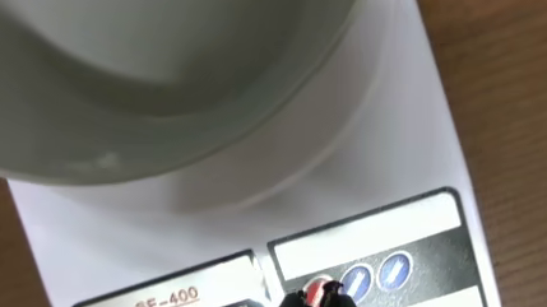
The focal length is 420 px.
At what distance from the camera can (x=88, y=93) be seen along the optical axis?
4.96 inches

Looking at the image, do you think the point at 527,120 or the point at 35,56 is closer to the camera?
the point at 35,56

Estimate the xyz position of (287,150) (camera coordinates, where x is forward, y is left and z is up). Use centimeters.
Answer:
(13.2, -0.5, 0.1)

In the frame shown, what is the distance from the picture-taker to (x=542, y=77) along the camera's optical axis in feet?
0.502

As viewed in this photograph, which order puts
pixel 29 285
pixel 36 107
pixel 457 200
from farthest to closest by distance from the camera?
1. pixel 29 285
2. pixel 457 200
3. pixel 36 107

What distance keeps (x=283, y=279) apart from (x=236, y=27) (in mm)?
84

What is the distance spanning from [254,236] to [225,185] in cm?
2.1

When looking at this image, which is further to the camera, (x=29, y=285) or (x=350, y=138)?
(x=29, y=285)

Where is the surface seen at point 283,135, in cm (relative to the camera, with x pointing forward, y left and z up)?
(13.0, -0.3, 0.5)

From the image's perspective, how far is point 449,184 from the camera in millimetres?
135

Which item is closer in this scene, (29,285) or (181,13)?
(181,13)

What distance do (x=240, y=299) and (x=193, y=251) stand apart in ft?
0.078

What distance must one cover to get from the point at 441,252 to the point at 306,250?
0.047 meters

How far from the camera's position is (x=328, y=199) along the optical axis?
5.45 inches

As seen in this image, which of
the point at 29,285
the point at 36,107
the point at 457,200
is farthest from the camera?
the point at 29,285

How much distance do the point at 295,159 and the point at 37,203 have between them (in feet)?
0.292

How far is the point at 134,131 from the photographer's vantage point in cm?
11.4

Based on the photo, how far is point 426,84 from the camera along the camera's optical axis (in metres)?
0.136

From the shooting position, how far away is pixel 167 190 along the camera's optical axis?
5.46 inches

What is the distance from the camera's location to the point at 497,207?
15.4 cm

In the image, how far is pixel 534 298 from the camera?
0.152m

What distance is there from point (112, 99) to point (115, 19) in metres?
0.025

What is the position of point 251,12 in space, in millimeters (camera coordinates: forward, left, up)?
(124, 6, 41)
